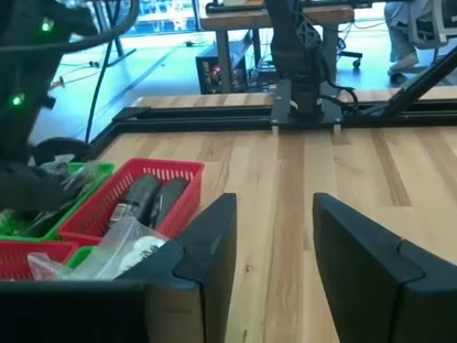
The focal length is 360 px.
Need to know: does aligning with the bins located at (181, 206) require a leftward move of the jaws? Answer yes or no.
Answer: Yes
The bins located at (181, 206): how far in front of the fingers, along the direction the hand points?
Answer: About 25.8 centimeters.
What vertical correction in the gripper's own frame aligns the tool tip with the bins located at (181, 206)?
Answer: 14.4 centimeters down.
